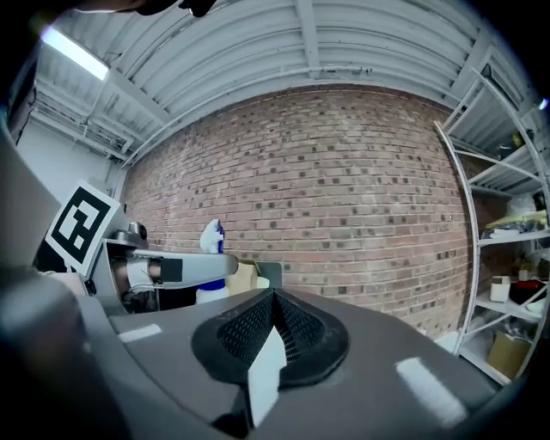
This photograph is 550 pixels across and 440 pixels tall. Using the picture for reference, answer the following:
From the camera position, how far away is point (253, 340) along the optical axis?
71 mm

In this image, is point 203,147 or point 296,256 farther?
point 203,147

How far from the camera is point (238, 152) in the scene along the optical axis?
0.864m

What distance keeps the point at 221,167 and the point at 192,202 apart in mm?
355

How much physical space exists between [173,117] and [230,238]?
1.948 metres

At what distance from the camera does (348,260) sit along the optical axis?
581mm

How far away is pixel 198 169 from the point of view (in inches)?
37.25

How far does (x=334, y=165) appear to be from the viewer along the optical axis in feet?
2.222

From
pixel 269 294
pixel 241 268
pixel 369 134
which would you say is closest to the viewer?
pixel 269 294

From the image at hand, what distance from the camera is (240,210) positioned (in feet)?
2.559

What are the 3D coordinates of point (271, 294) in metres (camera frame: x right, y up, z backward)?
(-0.004, -0.059, -0.096)

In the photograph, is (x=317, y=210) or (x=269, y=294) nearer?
(x=269, y=294)

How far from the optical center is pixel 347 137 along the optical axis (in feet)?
2.238

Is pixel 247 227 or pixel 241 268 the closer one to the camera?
pixel 241 268

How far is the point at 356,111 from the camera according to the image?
2.272 feet

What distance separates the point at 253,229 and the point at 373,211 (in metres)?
0.659

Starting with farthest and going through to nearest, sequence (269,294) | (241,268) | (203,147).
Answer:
1. (203,147)
2. (241,268)
3. (269,294)

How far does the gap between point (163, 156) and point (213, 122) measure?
2.584 ft

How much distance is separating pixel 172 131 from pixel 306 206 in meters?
1.975

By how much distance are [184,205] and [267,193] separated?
714 millimetres

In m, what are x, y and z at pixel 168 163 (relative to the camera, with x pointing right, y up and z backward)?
(-1.188, 0.634, -1.125)

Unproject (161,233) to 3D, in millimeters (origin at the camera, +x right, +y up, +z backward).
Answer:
(-1038, -112, -963)

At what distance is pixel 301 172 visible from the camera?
0.720 metres
